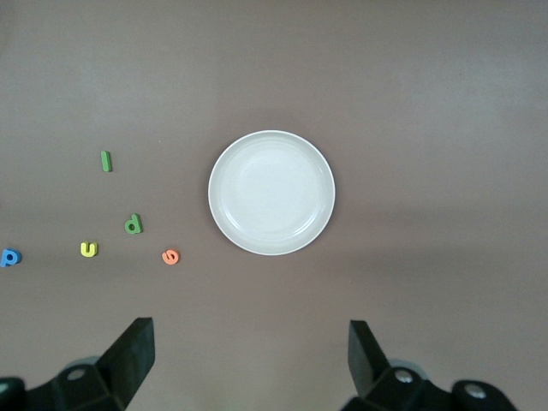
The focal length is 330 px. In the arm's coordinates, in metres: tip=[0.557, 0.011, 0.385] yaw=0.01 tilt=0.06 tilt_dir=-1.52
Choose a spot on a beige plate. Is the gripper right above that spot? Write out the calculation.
Beige plate: pixel (271, 193)
Spot straight below the gripper: (266, 202)
Error right in the picture ≈ 0.009 m
Error up in the picture ≈ 0.014 m
Picture right, in the arm's axes = (cos(yaw), sin(yaw)) = (cos(0.01), sin(0.01)) = (1.000, 0.010)
Picture up, in the arm's axes = (-sin(yaw), cos(yaw)) = (-0.010, 1.000)
Move = error right · picture right + error up · picture up = 0.009 · (1.000, 0.010) + 0.014 · (-0.010, 1.000) = (0.009, 0.014) m
Goal = tip + move = (0.557, 0.011) + (0.009, 0.014) = (0.566, 0.025) m
Distance to move = √(0.009² + 0.014²) = 0.017 m
Lined up (within 0.02 m)? 0.017 < 0.02, so yes
